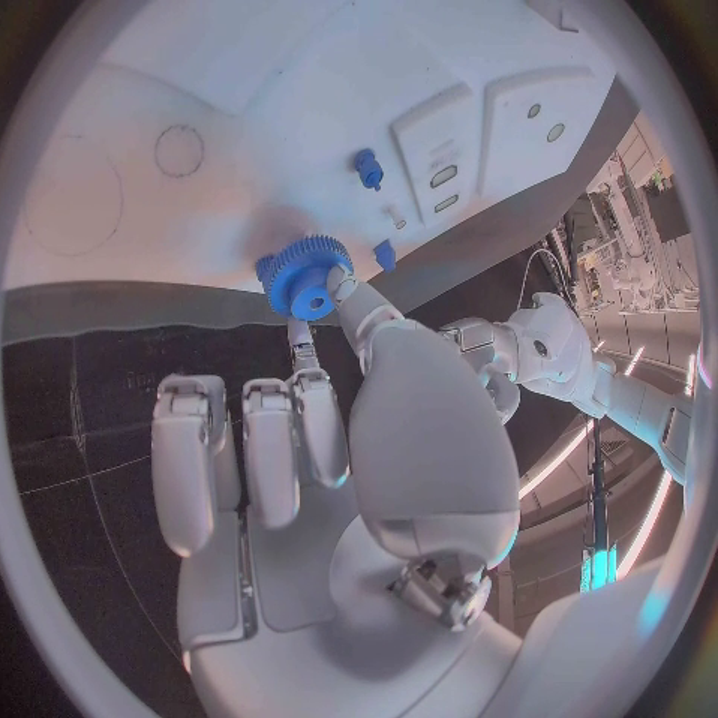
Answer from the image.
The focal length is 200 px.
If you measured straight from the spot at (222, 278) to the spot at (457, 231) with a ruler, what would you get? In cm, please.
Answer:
The distance is about 29 cm.
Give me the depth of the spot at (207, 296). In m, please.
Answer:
I'd estimate 0.15 m.
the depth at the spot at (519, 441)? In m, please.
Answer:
Around 0.98 m.
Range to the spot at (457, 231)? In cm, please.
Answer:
Estimated at 25 cm.
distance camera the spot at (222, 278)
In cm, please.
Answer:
About 14 cm from the camera.
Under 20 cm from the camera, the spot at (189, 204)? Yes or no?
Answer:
yes
